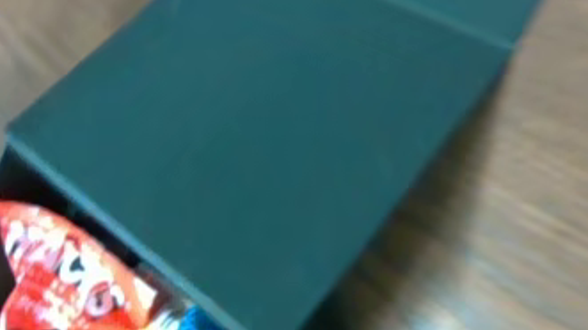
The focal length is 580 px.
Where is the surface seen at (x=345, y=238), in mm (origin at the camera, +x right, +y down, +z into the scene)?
(22, 31, 243)

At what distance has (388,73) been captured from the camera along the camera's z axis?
28.5 cm

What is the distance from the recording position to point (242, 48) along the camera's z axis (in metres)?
0.32

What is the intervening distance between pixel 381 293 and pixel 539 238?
0.08 meters

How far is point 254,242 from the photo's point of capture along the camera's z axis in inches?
9.90

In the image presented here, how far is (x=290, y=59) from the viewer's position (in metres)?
0.30

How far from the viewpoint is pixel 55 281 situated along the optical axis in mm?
321

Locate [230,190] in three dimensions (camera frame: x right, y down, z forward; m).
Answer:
(-0.029, 0.012, 0.269)

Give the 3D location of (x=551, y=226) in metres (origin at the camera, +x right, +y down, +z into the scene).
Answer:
(0.118, 0.028, 0.255)

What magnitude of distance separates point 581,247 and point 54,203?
30.1cm

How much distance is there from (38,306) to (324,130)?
0.608ft

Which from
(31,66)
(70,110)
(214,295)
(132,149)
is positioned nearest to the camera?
(214,295)

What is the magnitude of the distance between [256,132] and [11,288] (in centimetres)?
21.7

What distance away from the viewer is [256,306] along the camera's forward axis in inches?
9.26

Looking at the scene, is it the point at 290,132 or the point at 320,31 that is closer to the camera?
the point at 290,132

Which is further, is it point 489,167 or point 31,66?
point 31,66

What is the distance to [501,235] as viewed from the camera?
26.5 cm

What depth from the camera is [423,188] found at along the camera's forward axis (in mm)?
287

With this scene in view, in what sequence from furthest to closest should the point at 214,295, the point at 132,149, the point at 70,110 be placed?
the point at 70,110, the point at 132,149, the point at 214,295

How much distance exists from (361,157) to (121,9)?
0.23m

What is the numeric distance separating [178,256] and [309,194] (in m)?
0.06

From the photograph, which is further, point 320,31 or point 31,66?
point 31,66

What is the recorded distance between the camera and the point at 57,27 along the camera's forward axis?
1.446 ft
